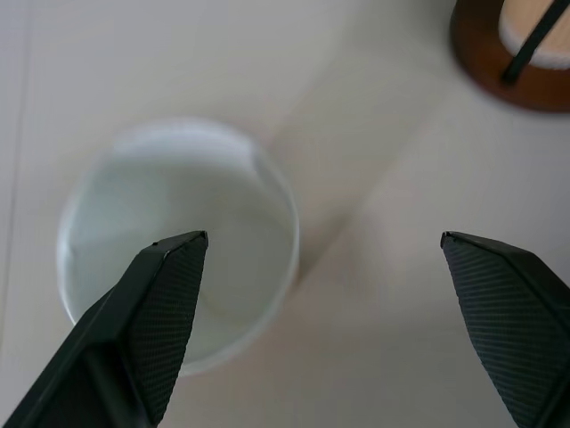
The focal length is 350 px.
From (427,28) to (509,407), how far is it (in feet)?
0.637

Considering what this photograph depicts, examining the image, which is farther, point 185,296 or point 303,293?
point 303,293

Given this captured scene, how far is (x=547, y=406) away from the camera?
0.062 metres

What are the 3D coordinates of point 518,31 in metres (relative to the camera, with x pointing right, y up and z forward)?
(0.121, 0.095, 0.180)

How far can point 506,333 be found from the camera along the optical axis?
0.073m

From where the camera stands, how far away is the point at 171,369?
73 mm

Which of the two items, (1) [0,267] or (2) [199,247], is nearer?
(2) [199,247]

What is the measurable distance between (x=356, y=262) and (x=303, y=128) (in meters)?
0.078

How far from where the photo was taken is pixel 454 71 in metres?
0.189

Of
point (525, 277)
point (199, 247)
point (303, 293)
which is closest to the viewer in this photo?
point (525, 277)

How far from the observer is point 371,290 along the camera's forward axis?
0.549 ft

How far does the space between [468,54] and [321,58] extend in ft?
0.259

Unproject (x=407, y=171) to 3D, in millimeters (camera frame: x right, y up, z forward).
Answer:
(63, 23, 183)

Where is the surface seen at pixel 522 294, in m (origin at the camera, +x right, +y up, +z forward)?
(0.046, -0.016, 0.068)

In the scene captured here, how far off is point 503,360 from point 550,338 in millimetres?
16

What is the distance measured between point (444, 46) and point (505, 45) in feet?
0.098

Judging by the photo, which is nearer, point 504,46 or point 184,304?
point 184,304

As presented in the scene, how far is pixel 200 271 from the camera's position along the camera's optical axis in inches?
3.86

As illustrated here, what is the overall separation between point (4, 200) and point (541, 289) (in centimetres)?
27.8

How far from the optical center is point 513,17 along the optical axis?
7.09 inches

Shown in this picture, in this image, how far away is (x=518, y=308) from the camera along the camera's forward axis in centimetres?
6.9

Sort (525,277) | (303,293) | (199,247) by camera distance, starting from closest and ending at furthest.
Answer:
(525,277) → (199,247) → (303,293)

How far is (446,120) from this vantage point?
0.185 meters
